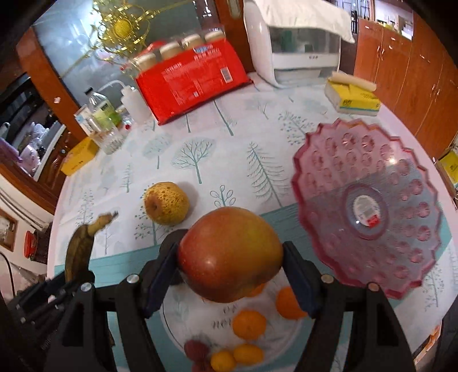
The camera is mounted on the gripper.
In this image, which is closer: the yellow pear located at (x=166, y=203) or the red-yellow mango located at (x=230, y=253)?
The red-yellow mango.
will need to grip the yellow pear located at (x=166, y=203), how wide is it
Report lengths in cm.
About 7.0 cm.
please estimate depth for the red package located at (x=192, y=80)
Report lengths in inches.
About 14.3 in.
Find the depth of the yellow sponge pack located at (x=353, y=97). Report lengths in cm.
About 28.5 cm.
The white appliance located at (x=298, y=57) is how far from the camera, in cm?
About 31.1 cm.
